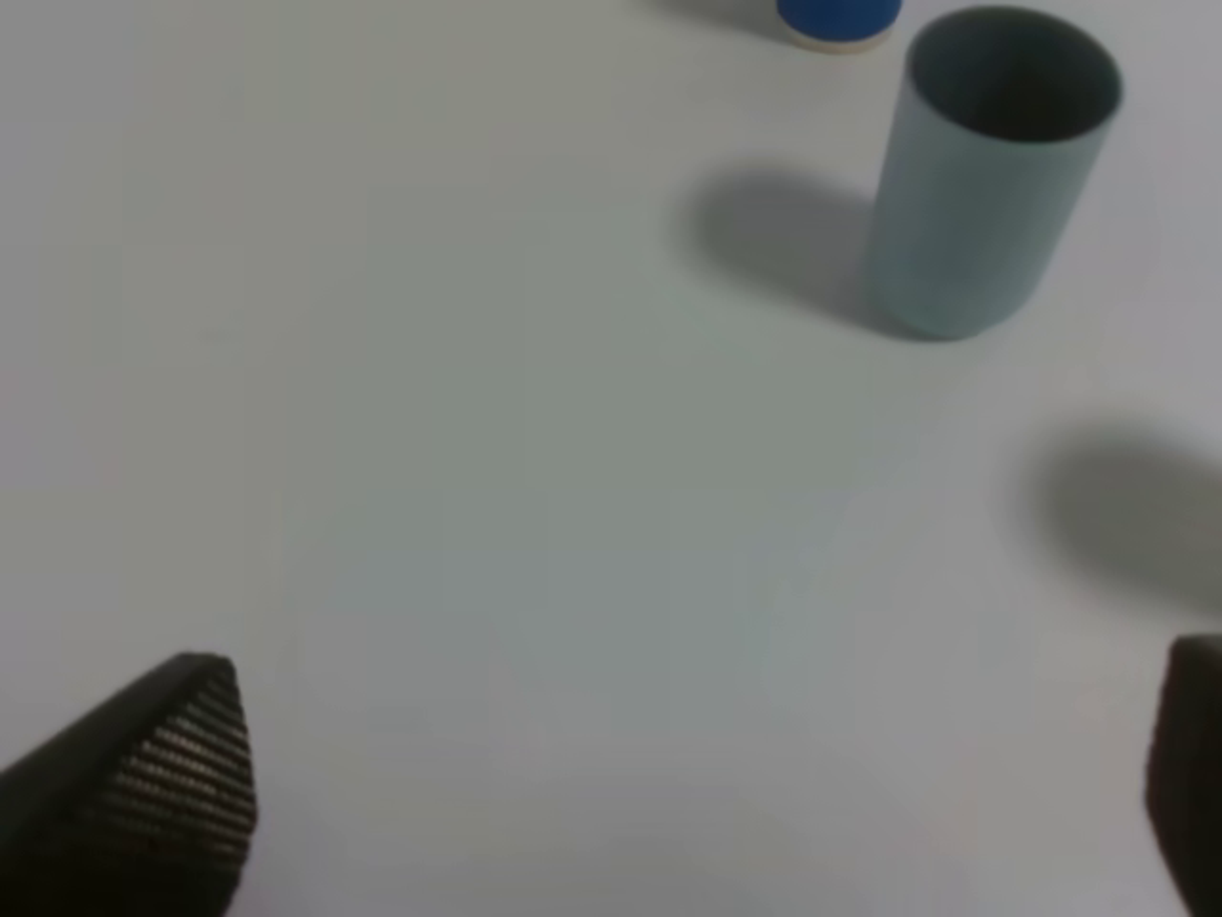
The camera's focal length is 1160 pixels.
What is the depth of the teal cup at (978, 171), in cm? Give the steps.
Real size ≈ 6.6 cm
Endpoints: (890, 132), (1070, 212)
Size in pixels = √((1070 − 890)² + (212 − 132)²) = 197 px
Depth = focal length × real size ÷ size in pixels = 1160 × 6.6 ÷ 197 = 38.9 cm
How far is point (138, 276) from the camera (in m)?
0.455
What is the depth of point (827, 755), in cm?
35.5
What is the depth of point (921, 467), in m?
0.410
